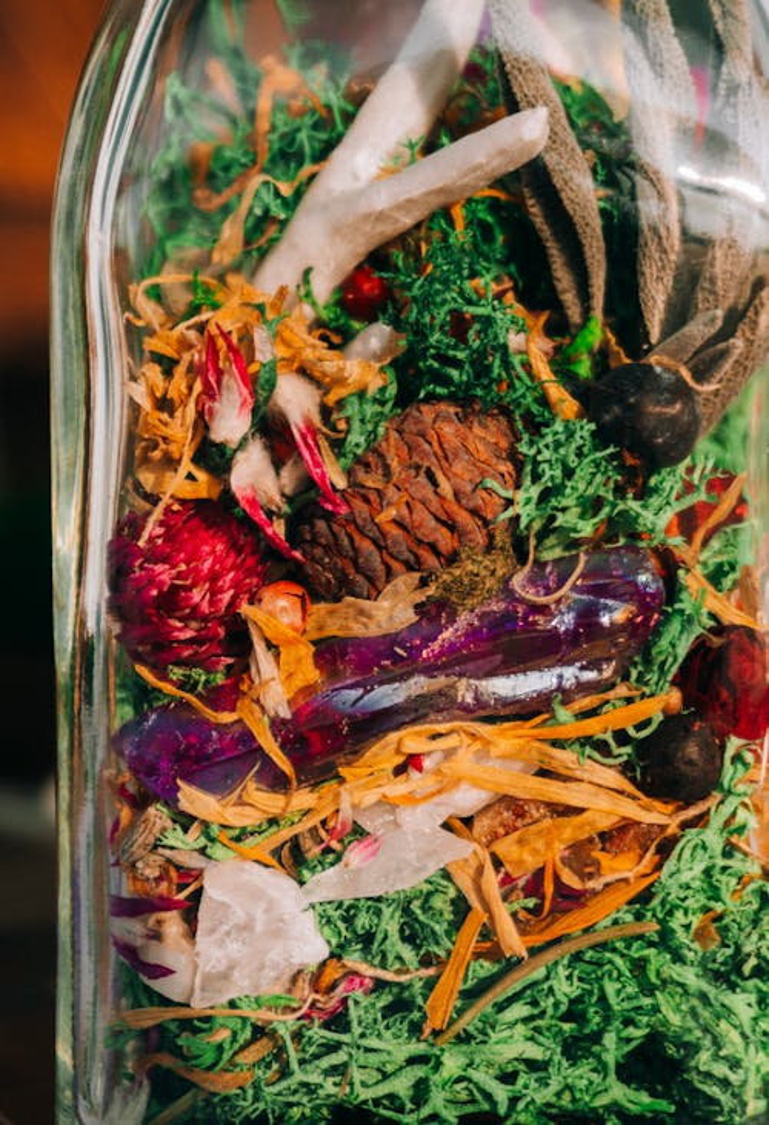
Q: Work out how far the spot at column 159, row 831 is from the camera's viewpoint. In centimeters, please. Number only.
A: 13.6
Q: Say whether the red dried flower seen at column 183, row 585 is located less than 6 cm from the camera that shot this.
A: no
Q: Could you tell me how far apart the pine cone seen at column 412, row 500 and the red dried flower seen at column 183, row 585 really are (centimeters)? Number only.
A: 1.9
